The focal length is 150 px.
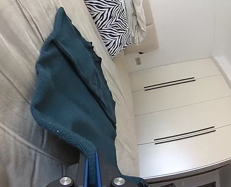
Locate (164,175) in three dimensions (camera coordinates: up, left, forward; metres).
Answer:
(-1.050, -0.708, 1.659)

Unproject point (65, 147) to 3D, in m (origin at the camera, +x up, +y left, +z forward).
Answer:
(-0.102, 0.094, 0.249)

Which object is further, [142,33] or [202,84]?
[202,84]

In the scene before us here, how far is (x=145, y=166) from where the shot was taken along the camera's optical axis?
71.22 inches

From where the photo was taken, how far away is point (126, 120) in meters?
1.014

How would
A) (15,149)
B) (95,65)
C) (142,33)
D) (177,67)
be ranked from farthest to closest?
(177,67)
(142,33)
(95,65)
(15,149)

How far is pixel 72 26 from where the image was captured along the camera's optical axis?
395mm

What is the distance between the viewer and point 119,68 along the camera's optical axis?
4.199 feet

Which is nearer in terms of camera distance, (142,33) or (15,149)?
(15,149)

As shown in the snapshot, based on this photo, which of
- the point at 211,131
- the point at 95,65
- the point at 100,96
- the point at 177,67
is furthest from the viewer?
the point at 177,67

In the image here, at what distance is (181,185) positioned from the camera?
2.652m

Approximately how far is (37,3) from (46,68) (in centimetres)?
16.2

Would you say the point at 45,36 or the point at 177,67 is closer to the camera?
the point at 45,36

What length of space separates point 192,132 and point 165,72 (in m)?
1.259

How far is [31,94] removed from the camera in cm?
19.7

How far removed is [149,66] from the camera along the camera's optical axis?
2844mm

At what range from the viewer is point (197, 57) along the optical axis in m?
2.621

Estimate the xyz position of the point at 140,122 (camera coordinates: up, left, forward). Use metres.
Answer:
(-0.448, -0.401, 2.237)

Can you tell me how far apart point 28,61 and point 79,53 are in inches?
8.38

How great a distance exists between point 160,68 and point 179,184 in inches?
103.38

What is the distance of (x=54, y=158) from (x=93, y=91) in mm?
269

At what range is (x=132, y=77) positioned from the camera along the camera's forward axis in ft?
9.413

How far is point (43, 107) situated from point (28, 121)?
0.124ft
